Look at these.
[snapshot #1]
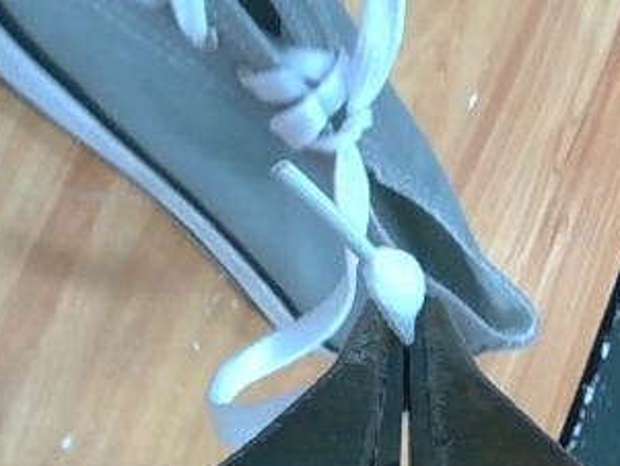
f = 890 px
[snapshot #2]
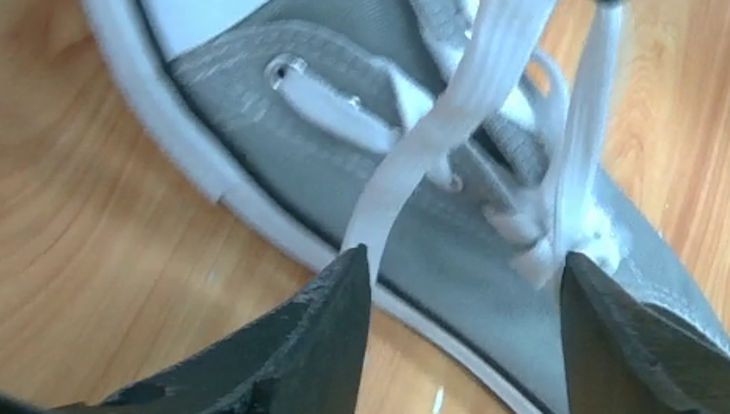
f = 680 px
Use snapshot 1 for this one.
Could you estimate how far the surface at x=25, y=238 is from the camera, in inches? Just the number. 10.1
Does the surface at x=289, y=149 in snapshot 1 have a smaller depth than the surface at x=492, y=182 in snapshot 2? No.
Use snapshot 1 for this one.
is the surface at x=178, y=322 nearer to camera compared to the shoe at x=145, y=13 No.
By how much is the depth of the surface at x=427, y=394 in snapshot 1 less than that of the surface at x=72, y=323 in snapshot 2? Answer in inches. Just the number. 3.1
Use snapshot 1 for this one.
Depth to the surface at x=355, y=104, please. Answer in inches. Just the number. 8.8
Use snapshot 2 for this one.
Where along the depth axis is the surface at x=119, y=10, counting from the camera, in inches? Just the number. 6.5
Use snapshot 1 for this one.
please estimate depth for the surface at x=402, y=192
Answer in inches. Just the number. 10.1
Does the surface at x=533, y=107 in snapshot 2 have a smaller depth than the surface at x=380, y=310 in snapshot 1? No.
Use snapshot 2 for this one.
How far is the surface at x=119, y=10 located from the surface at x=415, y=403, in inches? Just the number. 5.5
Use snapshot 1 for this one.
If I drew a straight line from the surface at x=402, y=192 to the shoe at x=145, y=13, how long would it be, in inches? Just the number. 3.4
